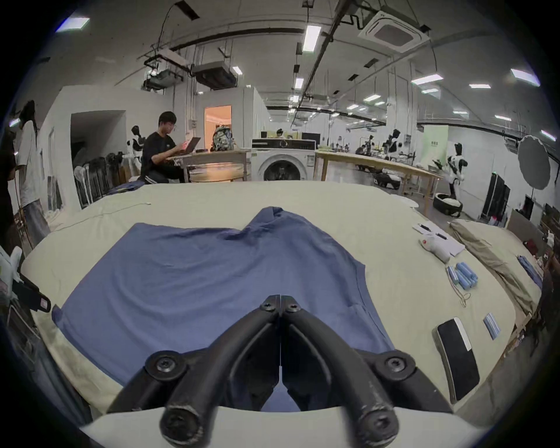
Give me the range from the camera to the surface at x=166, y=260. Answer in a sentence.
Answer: The surface at x=166, y=260 sits about 13.0 inches away.
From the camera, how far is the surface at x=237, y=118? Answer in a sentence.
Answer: That's 211.6 inches.
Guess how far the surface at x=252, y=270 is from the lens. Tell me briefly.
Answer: About 12.8 inches from the camera.
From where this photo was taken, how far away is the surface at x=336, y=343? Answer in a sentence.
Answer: The camera is 2.5 inches from the surface at x=336, y=343.
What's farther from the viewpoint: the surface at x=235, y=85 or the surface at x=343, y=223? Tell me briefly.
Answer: Farther: the surface at x=235, y=85
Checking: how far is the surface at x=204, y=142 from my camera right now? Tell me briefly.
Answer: Looks like 227.5 inches.
